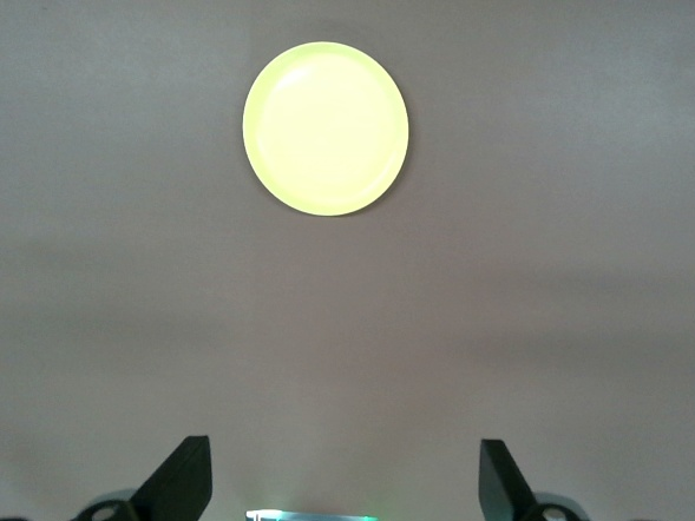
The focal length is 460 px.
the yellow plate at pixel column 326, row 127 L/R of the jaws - Left
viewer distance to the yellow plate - 52.0 centimeters
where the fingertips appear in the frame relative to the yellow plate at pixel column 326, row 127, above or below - Below
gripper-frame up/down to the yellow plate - 19.6 centimeters up
